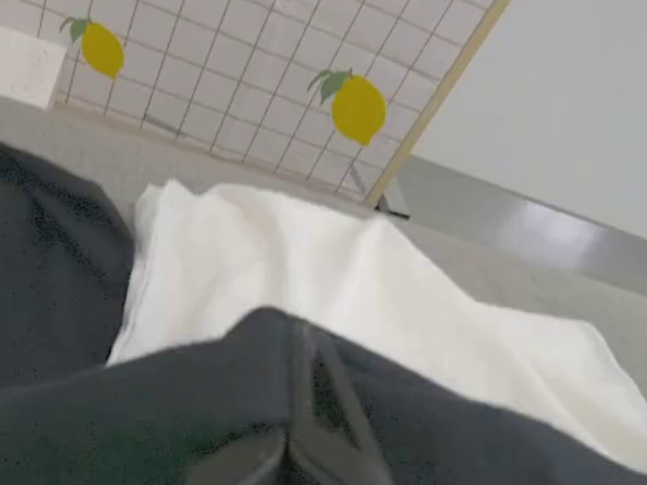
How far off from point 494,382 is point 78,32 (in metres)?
0.72

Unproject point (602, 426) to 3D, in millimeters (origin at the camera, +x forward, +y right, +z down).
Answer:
(322, 130, 87)

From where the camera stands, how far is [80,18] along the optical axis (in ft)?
2.68

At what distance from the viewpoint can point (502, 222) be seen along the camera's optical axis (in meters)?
1.33

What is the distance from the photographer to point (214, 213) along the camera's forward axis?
30.4 cm

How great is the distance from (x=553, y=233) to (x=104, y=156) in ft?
3.97

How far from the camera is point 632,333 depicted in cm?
47.5

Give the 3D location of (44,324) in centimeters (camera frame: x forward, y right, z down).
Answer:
(23.8, -10.2, 2.9)

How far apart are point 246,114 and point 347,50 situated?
15.7cm

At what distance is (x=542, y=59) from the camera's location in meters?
1.15

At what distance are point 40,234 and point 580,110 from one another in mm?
1121

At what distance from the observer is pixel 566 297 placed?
47.4 cm

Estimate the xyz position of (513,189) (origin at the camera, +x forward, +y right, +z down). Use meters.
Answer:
(1.315, 0.351, -0.098)

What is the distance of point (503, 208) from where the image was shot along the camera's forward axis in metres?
1.37

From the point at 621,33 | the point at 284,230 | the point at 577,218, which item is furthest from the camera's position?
the point at 577,218

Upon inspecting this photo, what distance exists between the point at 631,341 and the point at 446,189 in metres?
0.86

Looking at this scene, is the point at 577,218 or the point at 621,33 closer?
the point at 621,33

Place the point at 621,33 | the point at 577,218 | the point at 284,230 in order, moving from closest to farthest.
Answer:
the point at 284,230
the point at 621,33
the point at 577,218

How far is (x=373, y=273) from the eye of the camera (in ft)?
1.07

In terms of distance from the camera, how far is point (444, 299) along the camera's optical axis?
0.33m

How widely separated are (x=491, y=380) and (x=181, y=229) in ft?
0.50
